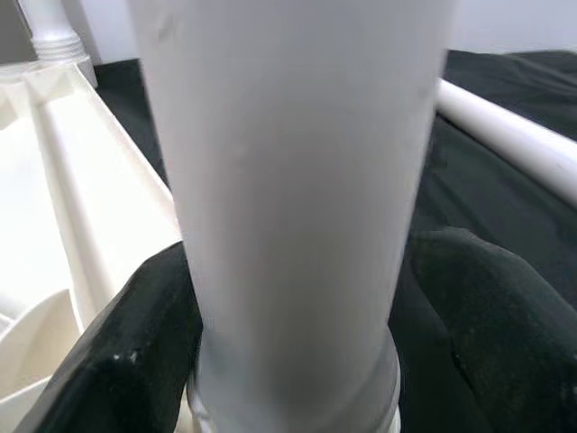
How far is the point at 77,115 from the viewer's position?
0.291 m

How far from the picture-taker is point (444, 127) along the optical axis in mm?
257

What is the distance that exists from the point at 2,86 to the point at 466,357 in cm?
41.5

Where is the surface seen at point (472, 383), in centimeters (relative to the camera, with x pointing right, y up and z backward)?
(3.6, -3.3, -7.1)

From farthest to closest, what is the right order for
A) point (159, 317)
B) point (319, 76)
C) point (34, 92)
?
point (34, 92)
point (159, 317)
point (319, 76)

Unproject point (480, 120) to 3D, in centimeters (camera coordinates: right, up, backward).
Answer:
(12.9, 6.1, -24.3)

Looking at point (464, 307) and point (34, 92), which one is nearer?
point (464, 307)

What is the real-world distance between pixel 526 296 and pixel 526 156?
187 mm

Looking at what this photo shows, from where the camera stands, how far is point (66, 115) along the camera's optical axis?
290 millimetres

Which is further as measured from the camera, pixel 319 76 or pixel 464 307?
pixel 464 307

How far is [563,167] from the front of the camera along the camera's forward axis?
192 millimetres

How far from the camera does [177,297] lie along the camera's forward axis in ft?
0.212

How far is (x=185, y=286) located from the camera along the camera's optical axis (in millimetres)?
67

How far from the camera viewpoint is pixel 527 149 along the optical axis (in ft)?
0.694

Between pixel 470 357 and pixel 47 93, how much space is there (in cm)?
37.0

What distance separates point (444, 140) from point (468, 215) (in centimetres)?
8.5

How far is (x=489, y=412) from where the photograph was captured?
0.215ft

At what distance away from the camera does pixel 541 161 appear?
0.667 ft

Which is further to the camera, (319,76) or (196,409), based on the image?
(196,409)

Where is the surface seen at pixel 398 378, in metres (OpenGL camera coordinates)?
(0.023, -0.035, -0.076)

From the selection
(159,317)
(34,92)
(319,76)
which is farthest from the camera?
(34,92)

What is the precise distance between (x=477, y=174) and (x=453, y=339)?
0.505 ft
